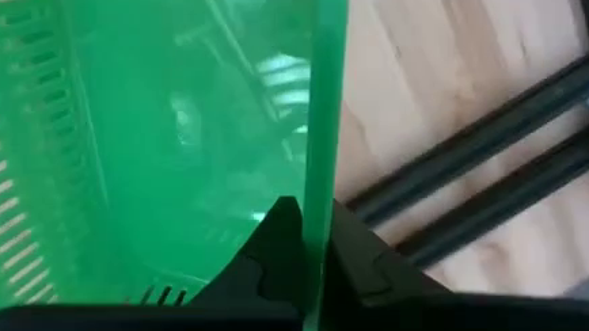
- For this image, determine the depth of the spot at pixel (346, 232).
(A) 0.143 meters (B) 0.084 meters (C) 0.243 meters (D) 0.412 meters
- B
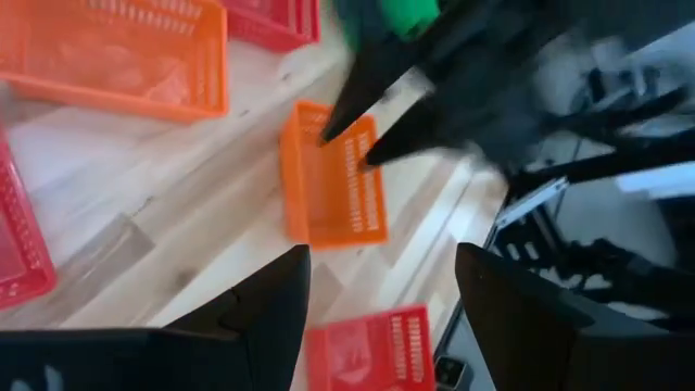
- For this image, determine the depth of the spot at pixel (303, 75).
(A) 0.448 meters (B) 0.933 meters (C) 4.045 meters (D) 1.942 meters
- A
